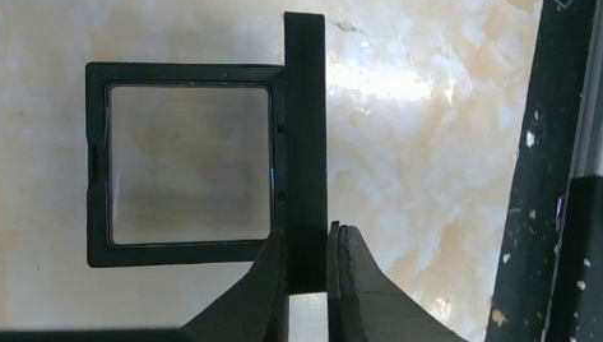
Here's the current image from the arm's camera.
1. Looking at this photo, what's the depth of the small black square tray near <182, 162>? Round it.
approx. 8 in
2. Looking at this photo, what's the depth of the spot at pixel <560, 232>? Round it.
approx. 10 in
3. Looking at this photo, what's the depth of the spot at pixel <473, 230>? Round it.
approx. 9 in
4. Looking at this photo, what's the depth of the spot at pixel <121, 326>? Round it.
approx. 8 in
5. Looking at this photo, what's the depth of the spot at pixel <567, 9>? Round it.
approx. 10 in
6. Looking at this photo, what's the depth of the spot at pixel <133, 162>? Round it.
approx. 8 in
